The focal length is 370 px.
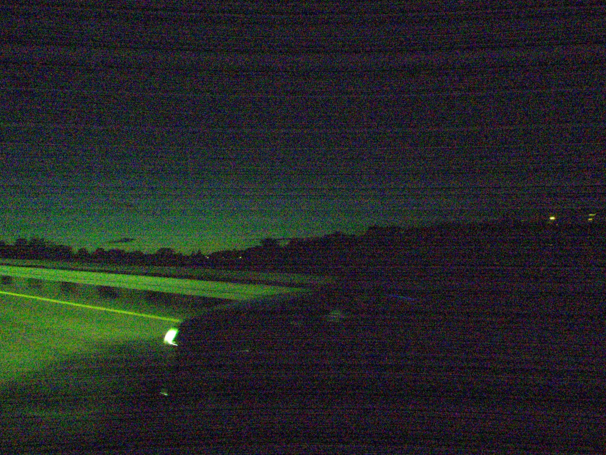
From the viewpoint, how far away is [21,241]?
66.1 metres

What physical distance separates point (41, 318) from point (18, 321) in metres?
0.34

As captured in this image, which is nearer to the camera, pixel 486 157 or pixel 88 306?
pixel 486 157

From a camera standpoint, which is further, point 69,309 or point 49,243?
point 49,243

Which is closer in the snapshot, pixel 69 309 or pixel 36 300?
pixel 69 309

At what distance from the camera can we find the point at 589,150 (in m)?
1.87

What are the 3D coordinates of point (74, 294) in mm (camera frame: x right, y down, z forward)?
(-6210, 1766, 10118)

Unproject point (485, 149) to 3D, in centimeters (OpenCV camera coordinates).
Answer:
(259, -106, 527)

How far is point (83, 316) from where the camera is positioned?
7.28 m

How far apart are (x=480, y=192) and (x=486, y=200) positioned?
142 millimetres

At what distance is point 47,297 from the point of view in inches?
380

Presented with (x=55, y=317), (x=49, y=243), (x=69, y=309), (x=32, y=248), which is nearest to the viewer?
(x=55, y=317)

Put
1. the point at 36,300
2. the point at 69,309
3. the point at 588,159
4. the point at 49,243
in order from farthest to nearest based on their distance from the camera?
the point at 49,243 > the point at 36,300 > the point at 69,309 > the point at 588,159

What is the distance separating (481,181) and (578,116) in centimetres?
352

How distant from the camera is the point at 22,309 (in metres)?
8.00

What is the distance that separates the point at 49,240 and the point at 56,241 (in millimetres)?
1126

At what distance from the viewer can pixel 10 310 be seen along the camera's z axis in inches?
311

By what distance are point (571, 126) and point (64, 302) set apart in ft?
33.3

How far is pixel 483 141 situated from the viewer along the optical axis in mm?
5133

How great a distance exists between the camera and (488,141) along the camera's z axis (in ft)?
17.5

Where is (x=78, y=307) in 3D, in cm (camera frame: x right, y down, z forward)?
(-492, 170, 816)

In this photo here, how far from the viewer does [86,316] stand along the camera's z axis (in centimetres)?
728

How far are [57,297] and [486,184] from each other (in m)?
10.1
